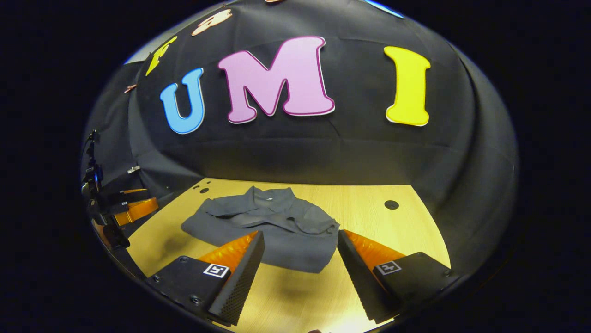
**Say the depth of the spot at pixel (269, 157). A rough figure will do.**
0.55 metres

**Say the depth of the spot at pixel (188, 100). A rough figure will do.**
0.43 metres

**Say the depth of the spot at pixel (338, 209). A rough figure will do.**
0.45 metres

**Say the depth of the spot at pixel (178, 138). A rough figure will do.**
0.55 metres

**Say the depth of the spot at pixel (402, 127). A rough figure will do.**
0.37 metres

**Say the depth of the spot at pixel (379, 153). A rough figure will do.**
0.45 metres

